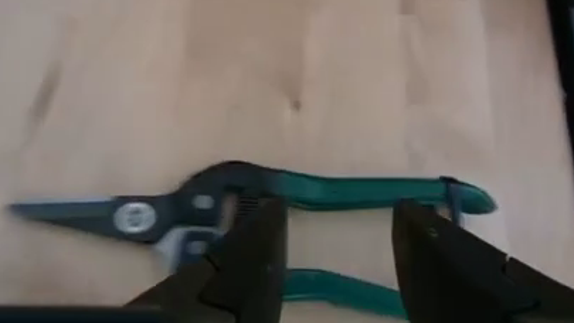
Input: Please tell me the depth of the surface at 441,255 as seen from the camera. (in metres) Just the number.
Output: 0.077
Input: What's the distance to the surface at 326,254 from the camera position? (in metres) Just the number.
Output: 0.172
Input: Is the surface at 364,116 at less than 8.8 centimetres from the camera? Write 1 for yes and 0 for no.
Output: 0
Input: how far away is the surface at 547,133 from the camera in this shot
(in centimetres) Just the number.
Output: 22.2
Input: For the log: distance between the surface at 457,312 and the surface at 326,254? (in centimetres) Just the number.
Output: 10.1
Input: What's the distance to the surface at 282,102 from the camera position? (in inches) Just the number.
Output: 7.2
